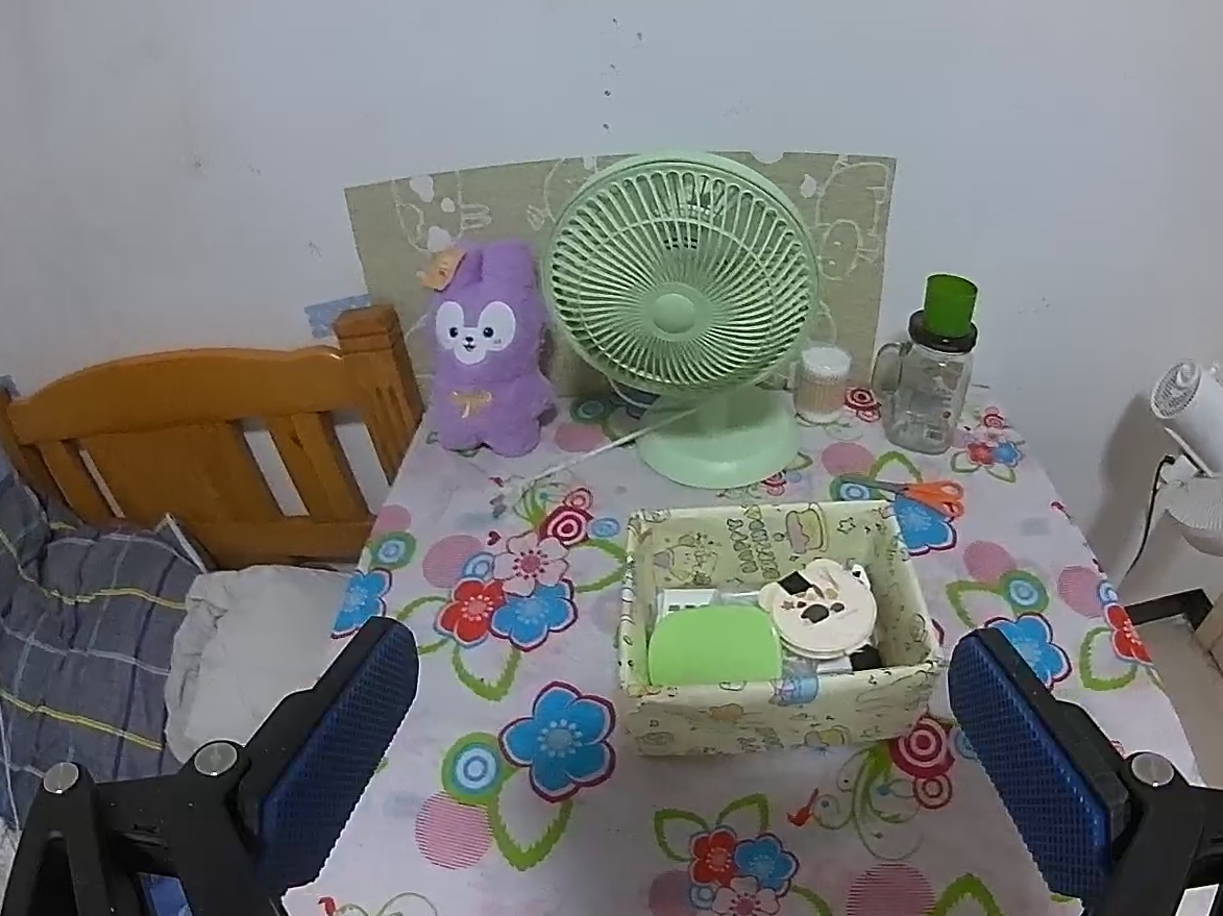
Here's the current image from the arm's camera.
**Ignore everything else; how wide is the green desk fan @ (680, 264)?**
roughly 0.215 meters

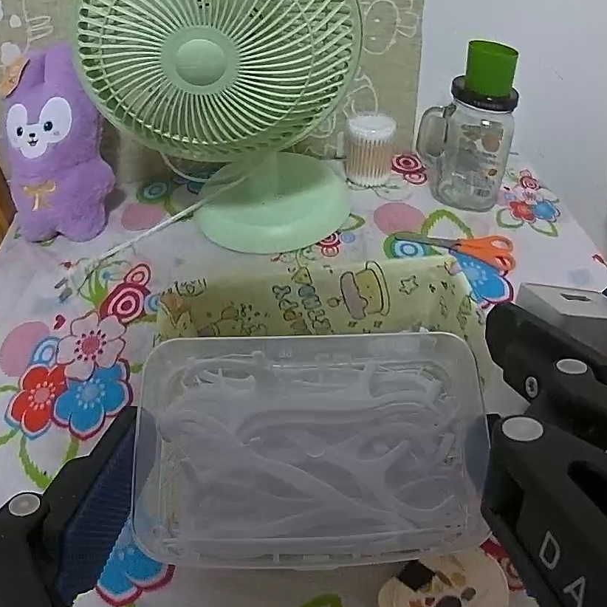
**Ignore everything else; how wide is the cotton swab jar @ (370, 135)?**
roughly 0.056 meters

